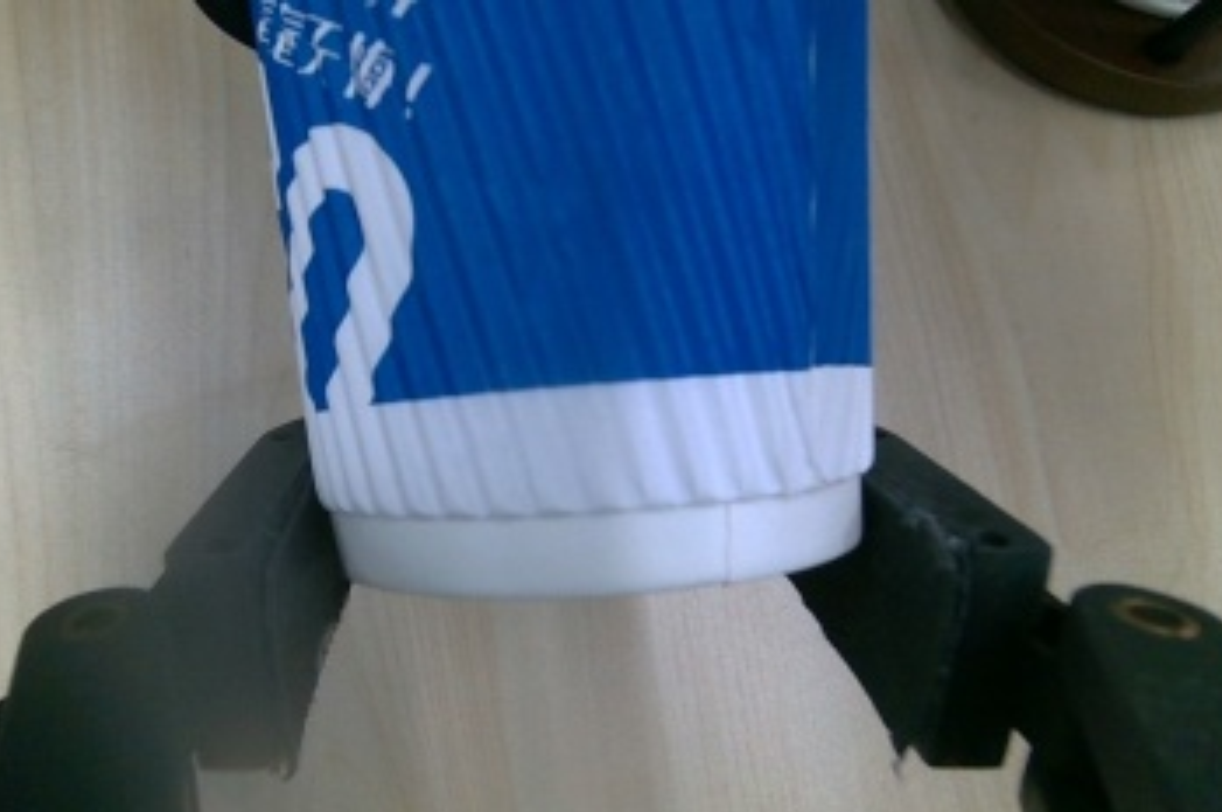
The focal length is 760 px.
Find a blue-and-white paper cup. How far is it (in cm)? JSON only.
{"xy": [572, 169], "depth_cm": 5.8}
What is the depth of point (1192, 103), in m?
0.17
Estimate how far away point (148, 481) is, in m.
0.16
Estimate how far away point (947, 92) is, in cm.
17.5
